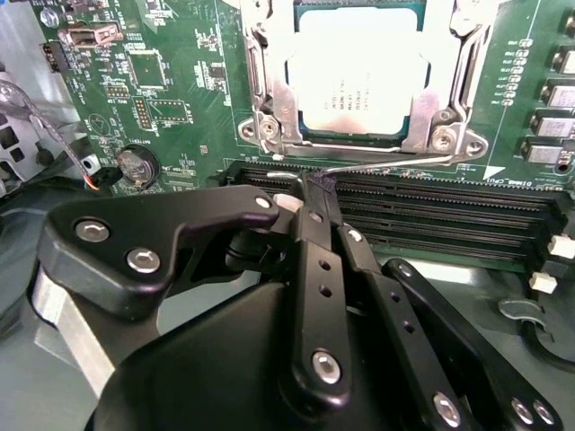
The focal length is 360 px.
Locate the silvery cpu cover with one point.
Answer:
(270, 100)

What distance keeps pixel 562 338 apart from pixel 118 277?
0.17 meters

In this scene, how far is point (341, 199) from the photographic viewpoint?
0.17m

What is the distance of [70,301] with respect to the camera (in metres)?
0.07

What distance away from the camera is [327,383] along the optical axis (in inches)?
2.42

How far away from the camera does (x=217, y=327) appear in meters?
0.07

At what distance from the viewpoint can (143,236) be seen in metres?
0.08

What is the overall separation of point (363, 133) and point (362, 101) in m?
0.01

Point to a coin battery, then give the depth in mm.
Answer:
(137, 163), 186 mm

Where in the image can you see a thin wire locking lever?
(395, 163)

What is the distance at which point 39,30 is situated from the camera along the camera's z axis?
17.7 cm

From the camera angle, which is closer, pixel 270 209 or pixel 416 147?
pixel 270 209

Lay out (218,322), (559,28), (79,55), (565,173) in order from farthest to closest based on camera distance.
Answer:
(79,55), (565,173), (559,28), (218,322)

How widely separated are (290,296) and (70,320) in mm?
46

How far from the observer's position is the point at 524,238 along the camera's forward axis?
148mm

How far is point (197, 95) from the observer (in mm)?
158

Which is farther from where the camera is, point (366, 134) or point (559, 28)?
point (366, 134)

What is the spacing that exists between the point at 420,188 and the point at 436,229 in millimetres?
23

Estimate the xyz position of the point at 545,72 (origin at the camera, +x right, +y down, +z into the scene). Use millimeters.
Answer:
(85, -46, 115)

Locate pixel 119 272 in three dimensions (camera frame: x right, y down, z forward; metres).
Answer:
(-0.032, 0.011, 0.067)
